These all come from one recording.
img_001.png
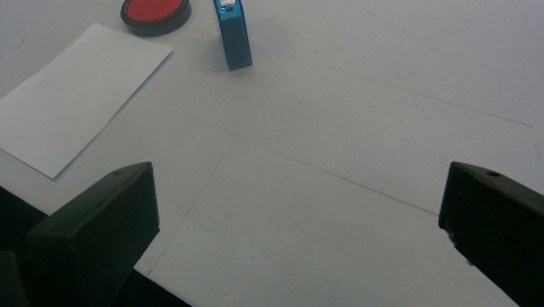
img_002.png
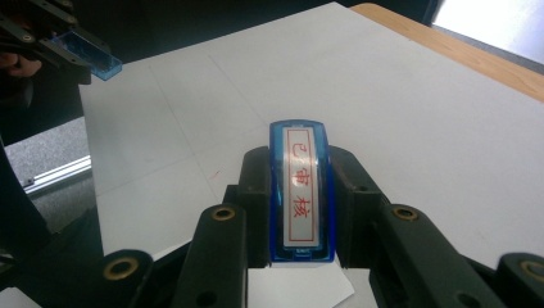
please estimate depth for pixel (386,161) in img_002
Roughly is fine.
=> 0.29 m
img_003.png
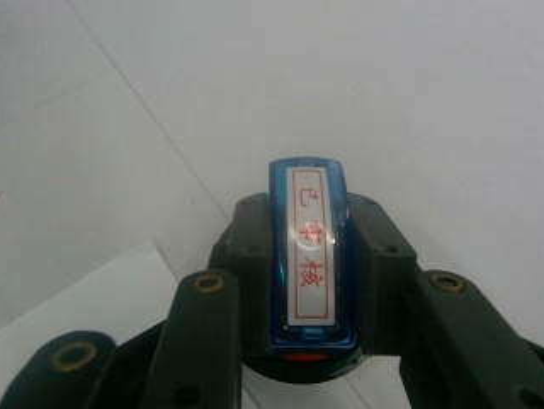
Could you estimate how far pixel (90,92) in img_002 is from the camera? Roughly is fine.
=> 0.41 m
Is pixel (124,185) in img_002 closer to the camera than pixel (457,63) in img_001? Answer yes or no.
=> no
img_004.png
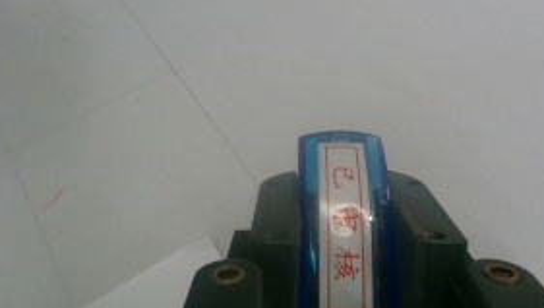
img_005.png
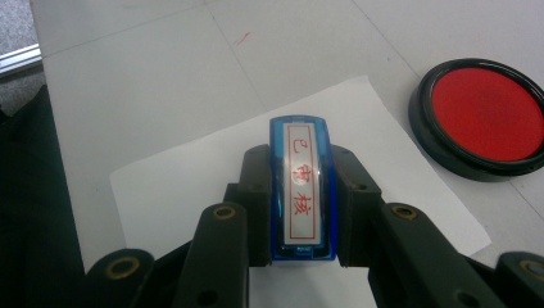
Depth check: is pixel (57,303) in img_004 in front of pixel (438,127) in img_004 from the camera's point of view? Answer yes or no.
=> yes
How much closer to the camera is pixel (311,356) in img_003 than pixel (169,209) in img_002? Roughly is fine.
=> 0.16 m
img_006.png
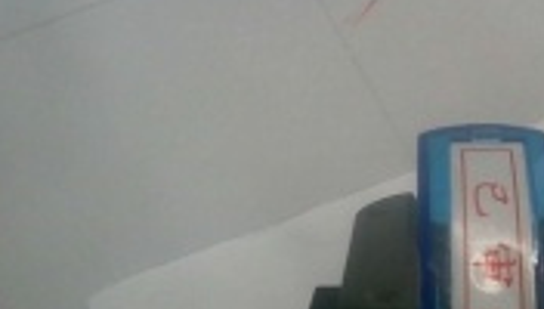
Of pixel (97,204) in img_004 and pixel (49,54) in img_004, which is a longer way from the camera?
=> pixel (49,54) in img_004
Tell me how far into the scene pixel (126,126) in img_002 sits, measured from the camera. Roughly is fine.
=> 0.35 m
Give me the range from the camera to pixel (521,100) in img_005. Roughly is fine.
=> 0.14 m
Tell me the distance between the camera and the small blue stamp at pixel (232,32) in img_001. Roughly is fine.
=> 0.22 m
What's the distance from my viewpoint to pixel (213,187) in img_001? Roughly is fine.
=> 0.19 m
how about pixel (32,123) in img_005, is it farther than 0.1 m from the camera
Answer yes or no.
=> yes
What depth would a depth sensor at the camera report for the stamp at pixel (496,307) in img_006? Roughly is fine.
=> 0.07 m
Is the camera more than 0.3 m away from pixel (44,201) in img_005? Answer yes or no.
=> no
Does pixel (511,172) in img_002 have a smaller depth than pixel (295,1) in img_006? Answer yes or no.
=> no
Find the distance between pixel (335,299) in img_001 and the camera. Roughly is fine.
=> 0.16 m
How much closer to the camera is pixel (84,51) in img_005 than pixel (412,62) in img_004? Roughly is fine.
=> 0.05 m
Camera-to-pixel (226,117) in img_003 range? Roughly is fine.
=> 0.18 m
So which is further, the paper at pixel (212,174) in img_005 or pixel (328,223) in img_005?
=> the paper at pixel (212,174) in img_005
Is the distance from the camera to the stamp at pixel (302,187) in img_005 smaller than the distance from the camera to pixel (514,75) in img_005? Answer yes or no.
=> yes
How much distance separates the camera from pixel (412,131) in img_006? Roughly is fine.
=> 0.18 m
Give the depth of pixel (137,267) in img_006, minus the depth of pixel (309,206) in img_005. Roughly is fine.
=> 0.10 m
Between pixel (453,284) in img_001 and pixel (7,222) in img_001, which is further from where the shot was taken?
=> pixel (7,222) in img_001
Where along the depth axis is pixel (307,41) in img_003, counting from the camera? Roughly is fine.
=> 0.20 m
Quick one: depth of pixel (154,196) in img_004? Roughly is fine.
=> 0.20 m
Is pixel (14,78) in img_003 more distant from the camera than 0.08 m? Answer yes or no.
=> yes
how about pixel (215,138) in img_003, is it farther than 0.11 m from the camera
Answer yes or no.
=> yes
